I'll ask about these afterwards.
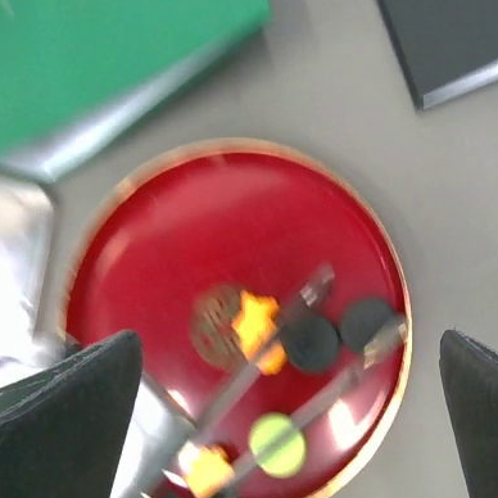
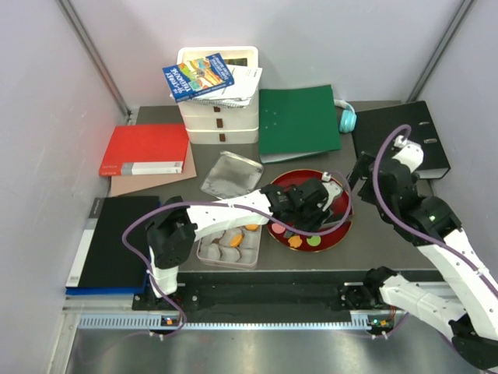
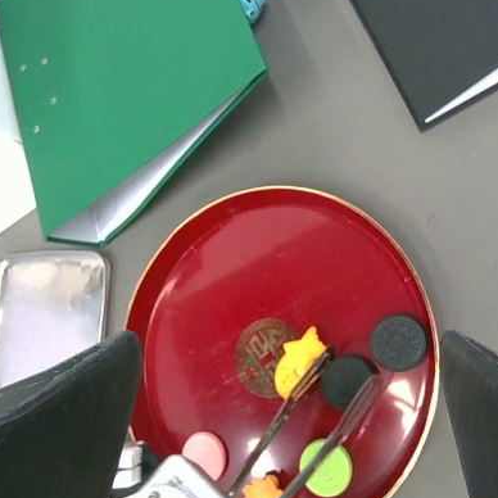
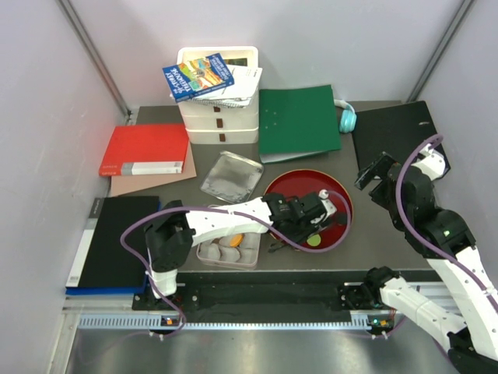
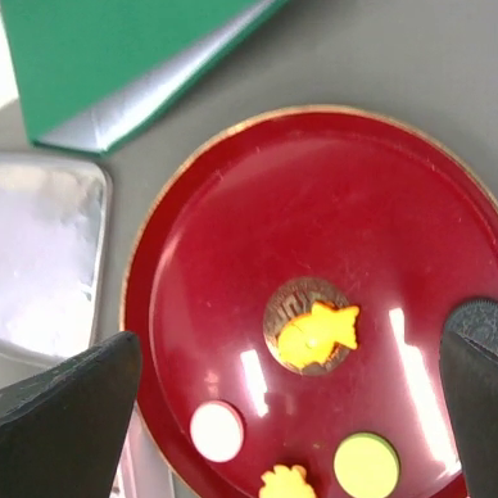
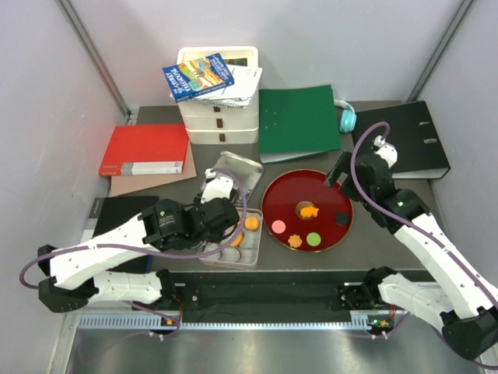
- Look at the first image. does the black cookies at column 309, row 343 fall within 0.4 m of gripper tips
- Yes.
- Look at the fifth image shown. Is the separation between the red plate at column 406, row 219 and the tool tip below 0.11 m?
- No.
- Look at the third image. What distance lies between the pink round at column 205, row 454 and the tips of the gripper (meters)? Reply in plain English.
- The gap from the gripper tips to the pink round at column 205, row 454 is around 0.346 m.
